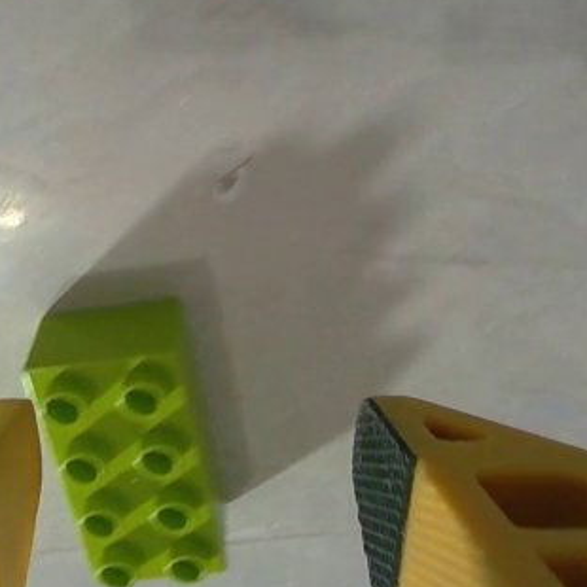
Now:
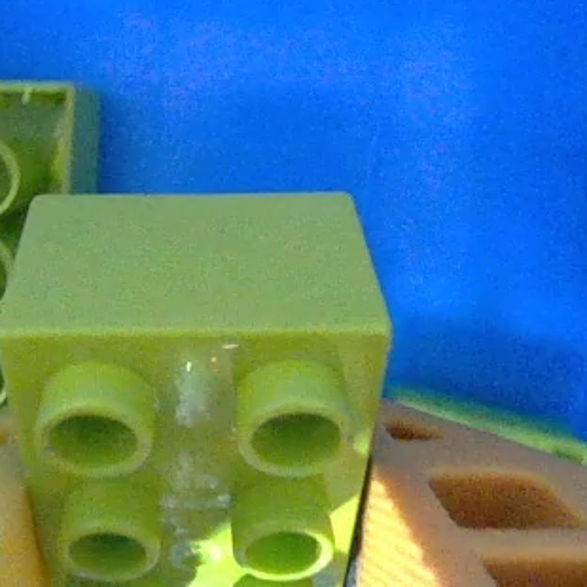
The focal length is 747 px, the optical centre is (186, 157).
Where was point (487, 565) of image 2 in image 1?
on the gripper
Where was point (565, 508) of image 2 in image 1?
on the gripper
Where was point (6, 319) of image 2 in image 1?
moved
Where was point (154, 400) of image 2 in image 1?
moved
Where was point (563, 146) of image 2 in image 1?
out of view
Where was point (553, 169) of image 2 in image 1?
out of view
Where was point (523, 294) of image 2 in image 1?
out of view
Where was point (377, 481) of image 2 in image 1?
on the gripper
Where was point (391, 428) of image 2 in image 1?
on the gripper
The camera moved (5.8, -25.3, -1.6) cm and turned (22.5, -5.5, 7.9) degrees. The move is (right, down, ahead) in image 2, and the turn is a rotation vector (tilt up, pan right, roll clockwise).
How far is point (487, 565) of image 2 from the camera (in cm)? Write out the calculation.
Match in image 1: it moves with the camera, so can't triangulate
Estimated depth ≈ 5.7 cm
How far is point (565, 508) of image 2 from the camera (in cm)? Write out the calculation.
Match in image 1: it moves with the camera, so can't triangulate
Estimated depth ≈ 6.4 cm
